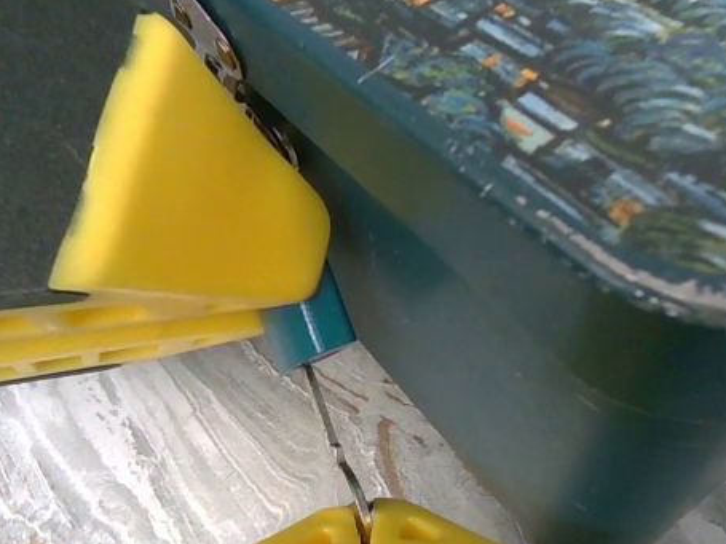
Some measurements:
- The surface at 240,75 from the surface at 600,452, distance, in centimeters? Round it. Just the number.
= 7
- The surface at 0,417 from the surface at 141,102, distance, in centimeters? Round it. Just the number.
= 14
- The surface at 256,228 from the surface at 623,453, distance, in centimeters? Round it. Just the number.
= 5
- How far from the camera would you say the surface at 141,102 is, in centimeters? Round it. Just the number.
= 7
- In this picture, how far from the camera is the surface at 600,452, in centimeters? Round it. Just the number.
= 7
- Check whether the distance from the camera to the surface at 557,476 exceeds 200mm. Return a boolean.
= false
